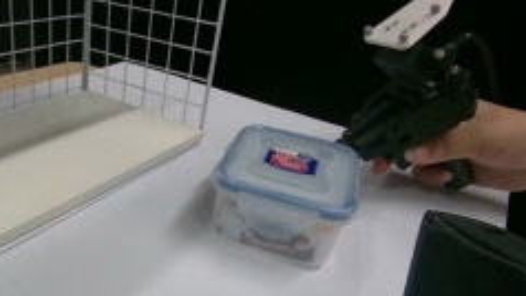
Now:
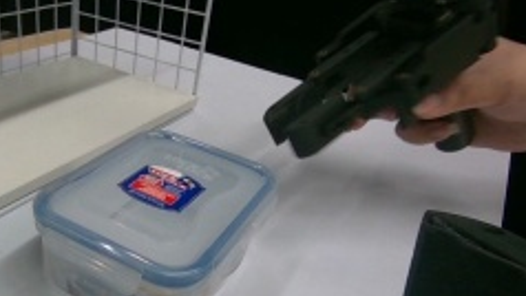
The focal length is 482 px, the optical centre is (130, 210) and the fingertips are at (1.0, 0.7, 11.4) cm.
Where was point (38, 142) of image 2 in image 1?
[52, 173]
